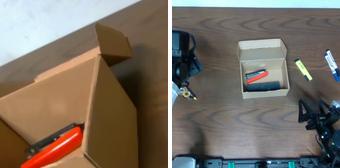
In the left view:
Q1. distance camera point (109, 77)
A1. 297 millimetres

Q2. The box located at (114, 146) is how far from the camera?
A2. 243 millimetres

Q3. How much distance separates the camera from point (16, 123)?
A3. 392 millimetres

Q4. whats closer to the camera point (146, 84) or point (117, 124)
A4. point (117, 124)

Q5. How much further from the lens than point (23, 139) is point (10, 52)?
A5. 357 millimetres

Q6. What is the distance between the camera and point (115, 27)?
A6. 560 millimetres

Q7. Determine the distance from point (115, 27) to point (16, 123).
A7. 296 millimetres

